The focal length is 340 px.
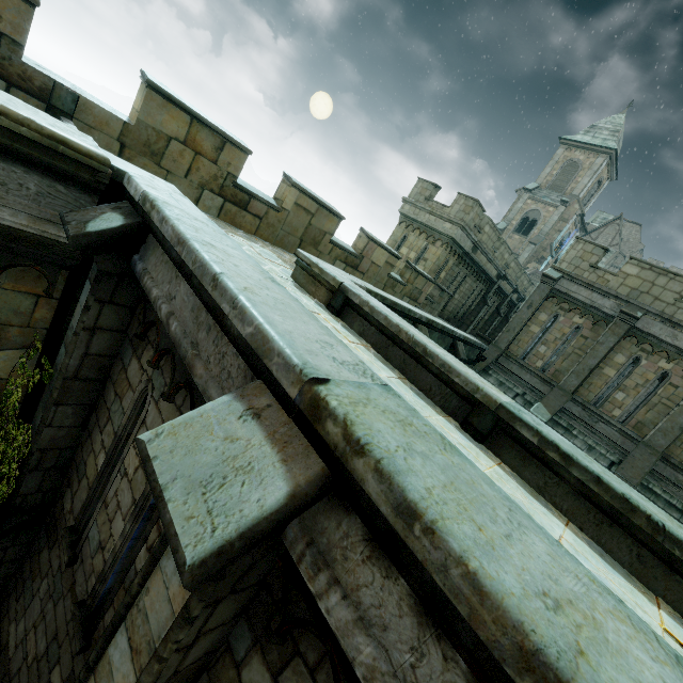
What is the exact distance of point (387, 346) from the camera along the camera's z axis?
17.6 feet

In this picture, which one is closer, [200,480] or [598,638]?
[598,638]

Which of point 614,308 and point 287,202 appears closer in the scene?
point 287,202

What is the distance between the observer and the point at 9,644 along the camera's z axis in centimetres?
480

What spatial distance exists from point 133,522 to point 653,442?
16038 millimetres

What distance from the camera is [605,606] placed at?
135 cm

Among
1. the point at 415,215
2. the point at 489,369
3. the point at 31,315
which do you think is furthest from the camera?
the point at 415,215

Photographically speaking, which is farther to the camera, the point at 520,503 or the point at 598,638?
the point at 520,503

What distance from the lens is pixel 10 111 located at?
10.2 ft

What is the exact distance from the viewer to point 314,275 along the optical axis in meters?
6.58

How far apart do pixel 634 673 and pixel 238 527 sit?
1.43 meters

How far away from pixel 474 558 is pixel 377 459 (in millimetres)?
467

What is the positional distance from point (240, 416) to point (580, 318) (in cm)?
1647

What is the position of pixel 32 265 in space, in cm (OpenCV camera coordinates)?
(-366, -90, 404)

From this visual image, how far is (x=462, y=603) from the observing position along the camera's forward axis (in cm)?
112

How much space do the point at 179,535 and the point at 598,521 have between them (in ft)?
13.3

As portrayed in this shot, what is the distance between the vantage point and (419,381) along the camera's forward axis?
195 inches

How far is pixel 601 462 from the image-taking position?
12688mm

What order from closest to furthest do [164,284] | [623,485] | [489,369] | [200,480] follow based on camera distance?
1. [200,480]
2. [164,284]
3. [623,485]
4. [489,369]

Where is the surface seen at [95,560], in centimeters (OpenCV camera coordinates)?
(-273, 243, 379)

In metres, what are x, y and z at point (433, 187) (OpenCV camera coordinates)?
(4.95, -8.28, 18.33)

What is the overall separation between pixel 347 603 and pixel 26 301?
16.8 ft

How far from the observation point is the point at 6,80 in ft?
17.9
